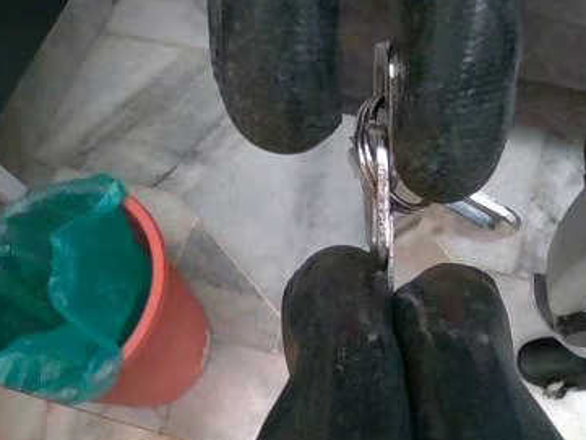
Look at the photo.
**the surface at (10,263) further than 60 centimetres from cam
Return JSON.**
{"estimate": true}

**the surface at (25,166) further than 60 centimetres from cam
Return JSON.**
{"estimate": true}

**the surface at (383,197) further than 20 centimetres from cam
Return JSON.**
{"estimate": false}

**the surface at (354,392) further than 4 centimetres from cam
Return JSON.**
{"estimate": true}

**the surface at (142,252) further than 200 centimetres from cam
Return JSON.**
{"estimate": false}

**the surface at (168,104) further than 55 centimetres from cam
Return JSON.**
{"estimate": true}

